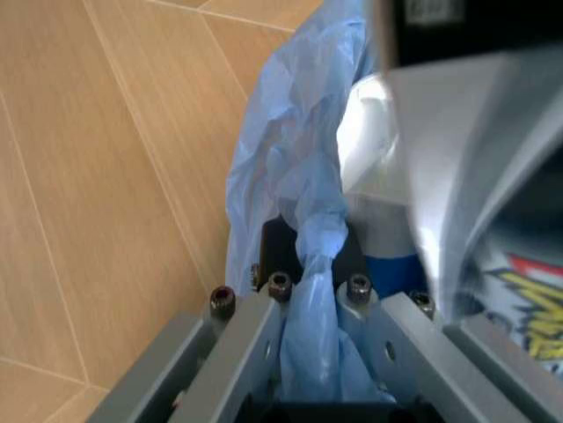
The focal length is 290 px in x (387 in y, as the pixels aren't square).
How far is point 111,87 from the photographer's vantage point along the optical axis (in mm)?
397

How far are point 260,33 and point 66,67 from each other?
0.934ft

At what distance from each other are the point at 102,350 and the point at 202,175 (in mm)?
183

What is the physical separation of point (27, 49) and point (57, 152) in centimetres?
14.9

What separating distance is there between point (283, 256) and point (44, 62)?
0.490 m

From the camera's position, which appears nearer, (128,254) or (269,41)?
(128,254)

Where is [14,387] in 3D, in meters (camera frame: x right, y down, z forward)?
(-0.282, 0.139, 0.303)

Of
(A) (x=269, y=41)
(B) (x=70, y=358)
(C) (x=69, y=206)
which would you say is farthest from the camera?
(A) (x=269, y=41)

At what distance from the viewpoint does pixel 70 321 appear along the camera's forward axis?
319 millimetres

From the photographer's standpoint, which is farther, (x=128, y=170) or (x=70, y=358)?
(x=128, y=170)

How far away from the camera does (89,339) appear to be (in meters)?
0.313

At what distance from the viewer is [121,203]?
0.352m

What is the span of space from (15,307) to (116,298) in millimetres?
119

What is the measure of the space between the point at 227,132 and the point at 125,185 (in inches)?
5.42

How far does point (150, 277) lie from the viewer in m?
0.329

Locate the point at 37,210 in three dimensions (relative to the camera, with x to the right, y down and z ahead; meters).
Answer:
(-0.305, -0.003, 0.357)

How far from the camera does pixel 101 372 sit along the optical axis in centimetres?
30.5

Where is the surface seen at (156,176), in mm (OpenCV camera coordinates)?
(-155, -35, 359)

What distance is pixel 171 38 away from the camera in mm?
413

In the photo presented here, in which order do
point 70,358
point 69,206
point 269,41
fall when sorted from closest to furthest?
point 70,358 < point 69,206 < point 269,41

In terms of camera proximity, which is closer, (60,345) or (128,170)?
(60,345)

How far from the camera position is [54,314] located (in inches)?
12.64

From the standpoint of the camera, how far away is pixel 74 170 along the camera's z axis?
367 mm
